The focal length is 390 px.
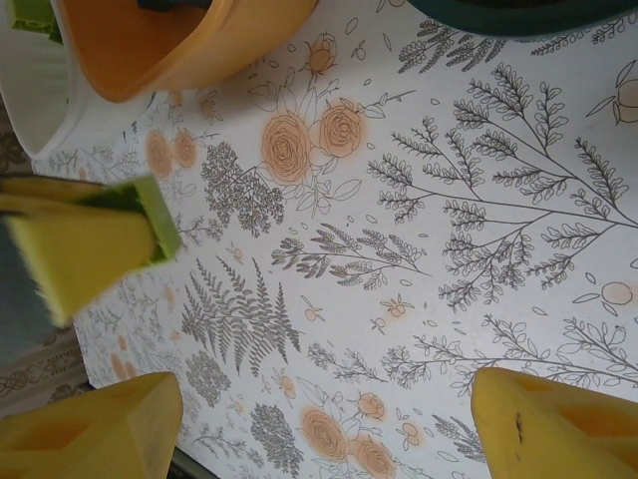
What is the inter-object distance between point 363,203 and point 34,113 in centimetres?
32.3

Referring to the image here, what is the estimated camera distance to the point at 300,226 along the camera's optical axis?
236 millimetres

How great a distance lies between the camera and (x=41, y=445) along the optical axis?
0.065 m

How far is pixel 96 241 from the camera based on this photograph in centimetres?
12.0

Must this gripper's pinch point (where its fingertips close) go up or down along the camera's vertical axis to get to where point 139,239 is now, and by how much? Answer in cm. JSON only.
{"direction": "up", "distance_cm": 3.6}

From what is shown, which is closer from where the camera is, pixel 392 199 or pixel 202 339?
pixel 392 199

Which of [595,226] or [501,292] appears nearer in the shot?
[595,226]

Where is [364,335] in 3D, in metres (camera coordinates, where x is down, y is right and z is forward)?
(0.055, 0.024, 0.224)

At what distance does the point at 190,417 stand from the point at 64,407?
1.222 feet

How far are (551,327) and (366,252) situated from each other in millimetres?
92

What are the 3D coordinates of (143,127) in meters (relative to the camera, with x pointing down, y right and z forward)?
(-0.094, -0.151, 0.326)

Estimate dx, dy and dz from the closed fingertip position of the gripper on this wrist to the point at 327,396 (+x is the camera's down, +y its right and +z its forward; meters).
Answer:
(0.068, 0.002, 0.164)

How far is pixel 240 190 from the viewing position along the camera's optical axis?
0.263 metres

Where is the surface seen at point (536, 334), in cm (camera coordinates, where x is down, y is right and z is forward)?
(4.0, 9.1, 16.3)

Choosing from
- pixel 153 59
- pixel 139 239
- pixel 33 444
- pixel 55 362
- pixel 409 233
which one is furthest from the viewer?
pixel 55 362

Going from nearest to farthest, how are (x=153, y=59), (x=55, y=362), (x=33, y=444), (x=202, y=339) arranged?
(x=33, y=444) → (x=153, y=59) → (x=202, y=339) → (x=55, y=362)

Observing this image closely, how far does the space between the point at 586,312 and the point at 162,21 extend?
0.957ft

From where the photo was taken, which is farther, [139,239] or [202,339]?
[202,339]

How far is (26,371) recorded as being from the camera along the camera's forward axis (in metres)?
0.611

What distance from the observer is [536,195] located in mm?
150

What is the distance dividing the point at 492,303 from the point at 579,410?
0.105 metres

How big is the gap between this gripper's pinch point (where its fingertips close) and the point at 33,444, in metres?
0.057

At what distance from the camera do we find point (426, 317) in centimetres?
19.5

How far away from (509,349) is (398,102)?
0.122 meters

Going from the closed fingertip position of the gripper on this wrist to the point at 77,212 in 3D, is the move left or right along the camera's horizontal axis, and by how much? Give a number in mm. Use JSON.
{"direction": "left", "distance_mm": 79}

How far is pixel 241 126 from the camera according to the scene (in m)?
0.249

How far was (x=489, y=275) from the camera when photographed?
16.9 cm
